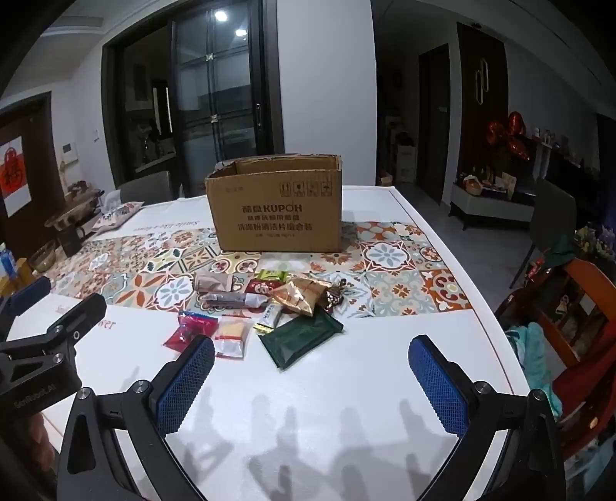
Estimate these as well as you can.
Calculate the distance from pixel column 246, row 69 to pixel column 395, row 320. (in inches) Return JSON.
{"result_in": 68}
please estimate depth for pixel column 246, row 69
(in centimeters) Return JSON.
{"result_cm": 114}
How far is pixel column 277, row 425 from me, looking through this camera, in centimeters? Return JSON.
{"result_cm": 19}
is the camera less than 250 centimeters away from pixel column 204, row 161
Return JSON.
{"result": true}
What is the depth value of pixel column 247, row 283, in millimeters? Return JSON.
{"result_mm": 366}
